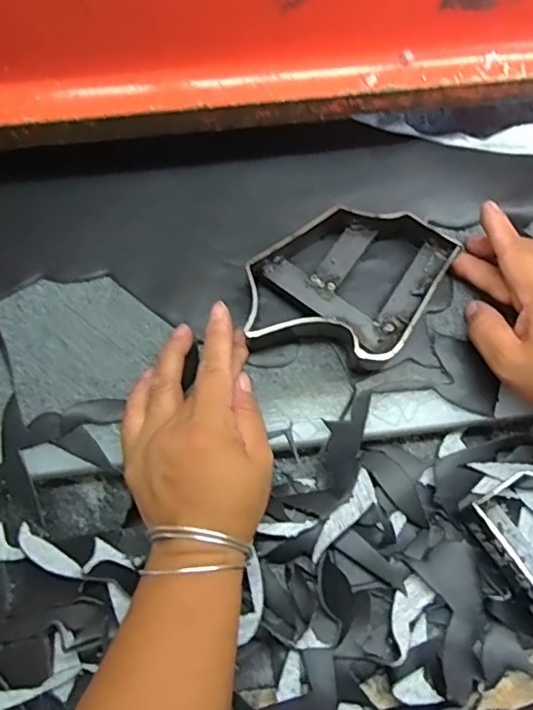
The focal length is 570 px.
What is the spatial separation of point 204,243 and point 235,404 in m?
0.126

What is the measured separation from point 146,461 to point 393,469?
0.560 ft

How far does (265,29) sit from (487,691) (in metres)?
0.428

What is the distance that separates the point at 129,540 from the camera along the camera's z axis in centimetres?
39.0

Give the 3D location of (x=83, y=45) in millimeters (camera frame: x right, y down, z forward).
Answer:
(-109, -185, 341)

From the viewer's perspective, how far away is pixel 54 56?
350 mm

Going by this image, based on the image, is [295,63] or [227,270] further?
[227,270]

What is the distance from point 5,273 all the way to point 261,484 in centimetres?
23.6

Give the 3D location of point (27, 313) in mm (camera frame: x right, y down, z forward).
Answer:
(-167, -29, 398)

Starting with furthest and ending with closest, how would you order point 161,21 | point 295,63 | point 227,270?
point 227,270, point 295,63, point 161,21

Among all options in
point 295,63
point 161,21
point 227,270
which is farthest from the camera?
point 227,270

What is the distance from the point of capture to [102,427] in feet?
1.237

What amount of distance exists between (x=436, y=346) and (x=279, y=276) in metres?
0.119

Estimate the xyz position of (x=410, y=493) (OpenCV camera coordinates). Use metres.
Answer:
(0.099, 0.095, 0.393)

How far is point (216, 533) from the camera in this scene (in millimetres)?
328

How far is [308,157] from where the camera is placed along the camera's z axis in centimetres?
43.2

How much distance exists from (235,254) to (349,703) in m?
0.299

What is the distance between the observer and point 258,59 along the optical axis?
36.3cm

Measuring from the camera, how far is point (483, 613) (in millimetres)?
363

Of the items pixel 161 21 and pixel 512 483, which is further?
pixel 512 483

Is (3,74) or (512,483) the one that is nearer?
(3,74)

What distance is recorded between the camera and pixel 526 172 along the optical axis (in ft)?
1.400

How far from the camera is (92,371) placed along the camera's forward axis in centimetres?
38.8
